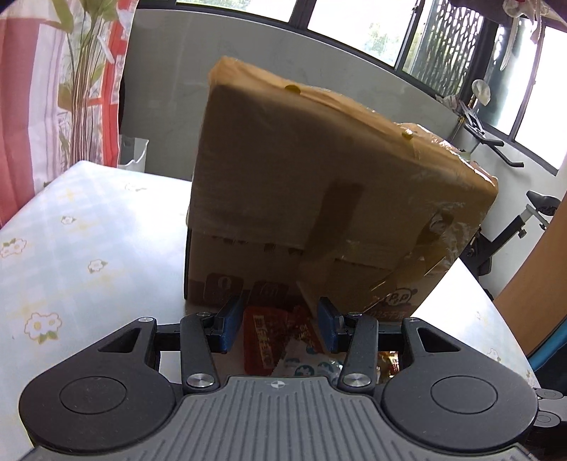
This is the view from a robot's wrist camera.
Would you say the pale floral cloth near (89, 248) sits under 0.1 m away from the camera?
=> no
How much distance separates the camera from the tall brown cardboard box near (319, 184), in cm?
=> 19.3
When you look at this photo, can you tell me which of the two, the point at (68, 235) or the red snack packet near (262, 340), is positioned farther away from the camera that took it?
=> point at (68, 235)
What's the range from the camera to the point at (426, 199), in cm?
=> 20.7
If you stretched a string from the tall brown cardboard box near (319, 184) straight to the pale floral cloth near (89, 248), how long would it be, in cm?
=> 29.0
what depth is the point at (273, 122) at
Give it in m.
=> 0.161
